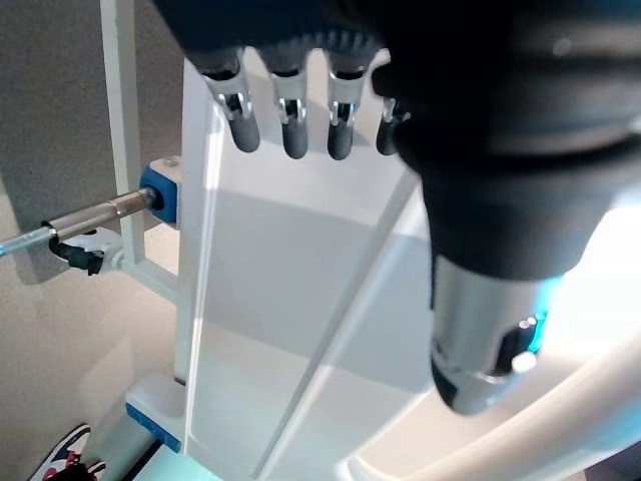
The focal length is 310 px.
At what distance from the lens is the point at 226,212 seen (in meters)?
0.204

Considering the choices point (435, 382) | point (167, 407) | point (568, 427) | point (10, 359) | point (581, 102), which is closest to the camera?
point (581, 102)

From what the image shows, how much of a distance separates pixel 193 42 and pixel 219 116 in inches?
4.42

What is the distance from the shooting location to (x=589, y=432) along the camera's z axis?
15.7 cm

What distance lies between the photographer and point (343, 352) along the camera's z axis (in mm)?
204

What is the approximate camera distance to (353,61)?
109 mm

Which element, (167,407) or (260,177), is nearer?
(260,177)

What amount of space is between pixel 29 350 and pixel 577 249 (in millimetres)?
910

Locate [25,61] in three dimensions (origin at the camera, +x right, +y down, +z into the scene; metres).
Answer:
(-0.412, -0.267, 0.420)

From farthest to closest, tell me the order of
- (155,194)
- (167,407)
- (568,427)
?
1. (167,407)
2. (155,194)
3. (568,427)

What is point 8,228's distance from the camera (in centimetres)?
50.0

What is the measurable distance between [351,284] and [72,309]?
767mm

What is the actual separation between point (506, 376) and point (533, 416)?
0.484ft

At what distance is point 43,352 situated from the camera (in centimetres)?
67.7

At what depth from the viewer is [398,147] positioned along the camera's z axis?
65 mm

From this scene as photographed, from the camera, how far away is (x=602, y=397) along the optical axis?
152mm

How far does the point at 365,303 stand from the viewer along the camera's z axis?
18.1cm

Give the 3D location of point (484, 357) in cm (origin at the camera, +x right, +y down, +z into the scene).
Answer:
(3.8, 2.4, 7.6)

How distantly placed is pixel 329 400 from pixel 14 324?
699 millimetres

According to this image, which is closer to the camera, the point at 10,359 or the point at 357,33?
the point at 357,33

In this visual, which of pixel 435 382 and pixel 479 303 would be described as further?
pixel 435 382

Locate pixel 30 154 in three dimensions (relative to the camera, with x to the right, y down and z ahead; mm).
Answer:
(-455, -157, 478)

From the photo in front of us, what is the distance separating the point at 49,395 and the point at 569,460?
3.318 ft
